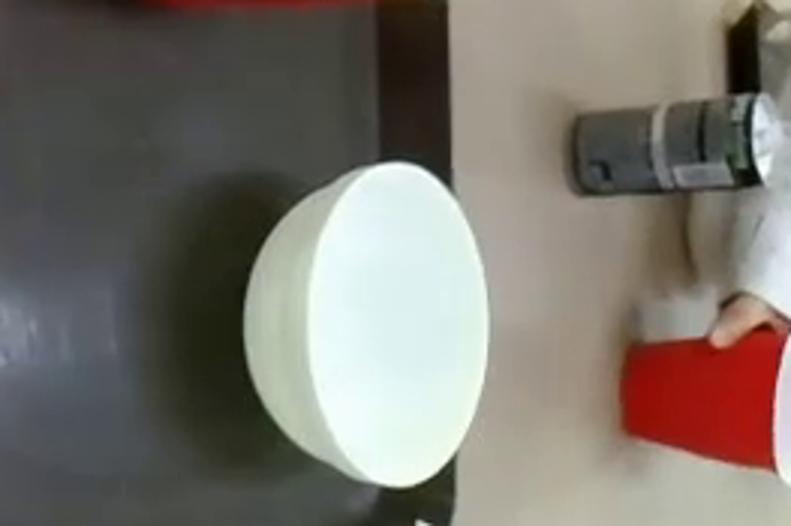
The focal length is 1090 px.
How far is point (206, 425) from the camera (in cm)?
37.5
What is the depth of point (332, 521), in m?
0.438
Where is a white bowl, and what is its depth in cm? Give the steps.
Position in the image: (368, 320)
Opposite edges: (366, 169), (366, 479)
Apparent size = 479 - 169 = 310 px
Physical size ~ 10.3 cm
Distance from the camera = focal length * physical size / apparent size = 1090 * 10.3 / 310 = 36.2 cm
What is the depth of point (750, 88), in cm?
89.0
